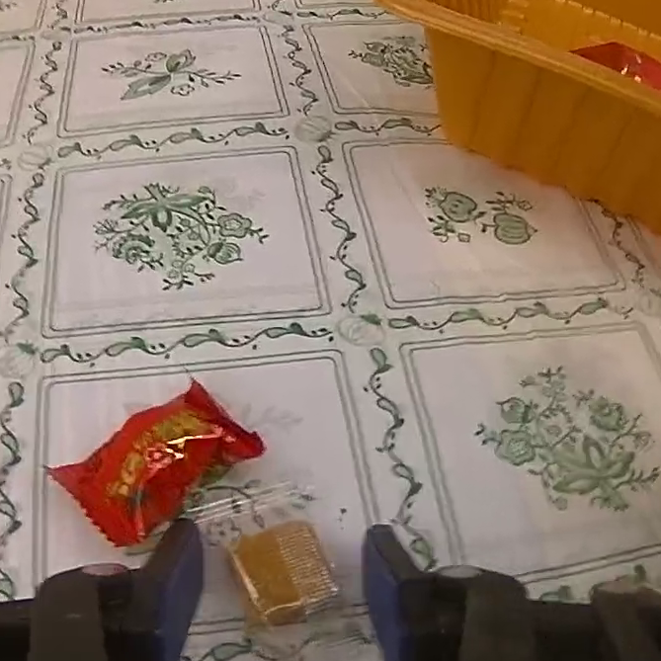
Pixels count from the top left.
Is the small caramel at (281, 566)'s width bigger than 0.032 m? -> No.
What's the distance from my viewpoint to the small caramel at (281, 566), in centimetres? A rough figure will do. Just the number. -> 15
